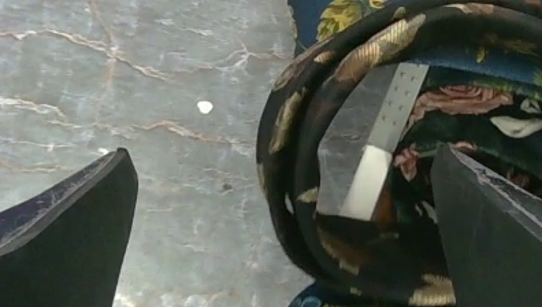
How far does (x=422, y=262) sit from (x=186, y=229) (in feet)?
0.475

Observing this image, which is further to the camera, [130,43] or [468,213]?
[130,43]

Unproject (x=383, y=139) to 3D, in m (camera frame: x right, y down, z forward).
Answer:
(0.042, -0.006, 0.221)

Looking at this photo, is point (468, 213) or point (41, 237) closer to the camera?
point (41, 237)

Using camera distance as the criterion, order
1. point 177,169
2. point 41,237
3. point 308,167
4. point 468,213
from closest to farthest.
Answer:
point 41,237 < point 468,213 < point 308,167 < point 177,169

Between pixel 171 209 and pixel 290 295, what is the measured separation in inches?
2.85

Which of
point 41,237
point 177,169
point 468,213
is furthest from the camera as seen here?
point 177,169

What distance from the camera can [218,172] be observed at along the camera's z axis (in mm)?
304

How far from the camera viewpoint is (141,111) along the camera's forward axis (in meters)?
0.307

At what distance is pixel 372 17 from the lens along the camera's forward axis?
194 millimetres

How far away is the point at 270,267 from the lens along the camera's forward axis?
29.7 centimetres

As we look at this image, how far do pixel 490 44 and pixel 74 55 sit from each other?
0.686 ft

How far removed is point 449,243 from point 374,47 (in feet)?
0.251

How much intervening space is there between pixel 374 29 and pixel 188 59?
143 millimetres

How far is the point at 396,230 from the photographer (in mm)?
206

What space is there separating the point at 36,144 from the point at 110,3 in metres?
0.083

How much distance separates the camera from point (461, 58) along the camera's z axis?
0.215 m

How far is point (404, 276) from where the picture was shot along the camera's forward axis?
0.176 metres

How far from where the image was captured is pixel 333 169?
297 mm

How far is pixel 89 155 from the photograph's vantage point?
30.3cm

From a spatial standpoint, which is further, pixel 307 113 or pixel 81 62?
pixel 81 62

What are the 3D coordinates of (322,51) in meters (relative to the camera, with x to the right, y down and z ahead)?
(0.017, -0.033, 0.187)

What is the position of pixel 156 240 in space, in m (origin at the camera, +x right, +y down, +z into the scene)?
(-0.056, 0.042, 0.298)
